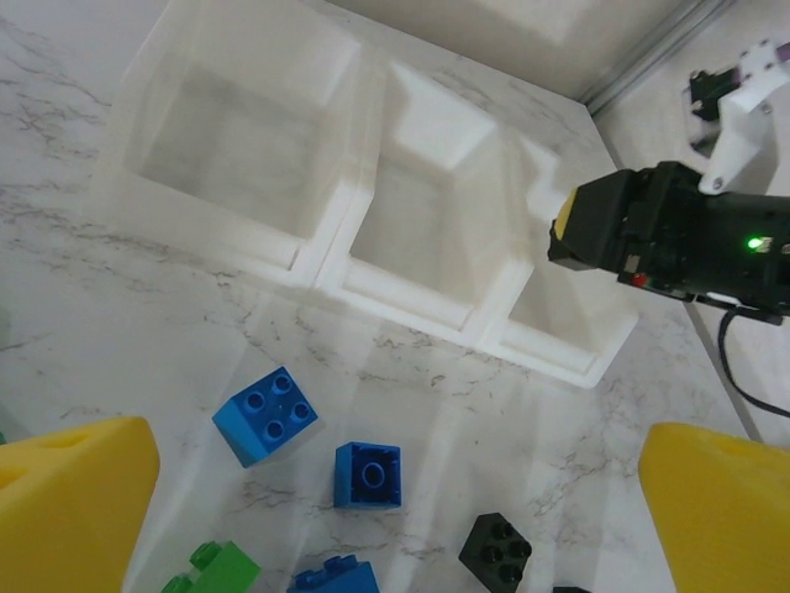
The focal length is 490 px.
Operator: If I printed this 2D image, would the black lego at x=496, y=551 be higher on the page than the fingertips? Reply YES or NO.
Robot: NO.
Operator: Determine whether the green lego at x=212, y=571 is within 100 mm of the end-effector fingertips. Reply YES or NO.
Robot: NO.
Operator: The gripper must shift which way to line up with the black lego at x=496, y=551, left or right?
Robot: Right.
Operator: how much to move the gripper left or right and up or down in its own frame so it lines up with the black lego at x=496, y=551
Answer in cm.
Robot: Right by 5.7 cm / down by 19.5 cm.
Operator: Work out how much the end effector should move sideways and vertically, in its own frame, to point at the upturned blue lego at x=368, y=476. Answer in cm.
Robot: Left by 1.7 cm / down by 14.3 cm.
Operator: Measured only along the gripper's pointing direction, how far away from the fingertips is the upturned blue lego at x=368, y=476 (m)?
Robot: 0.111 m.
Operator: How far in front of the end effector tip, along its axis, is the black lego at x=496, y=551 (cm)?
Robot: 10.2 cm.
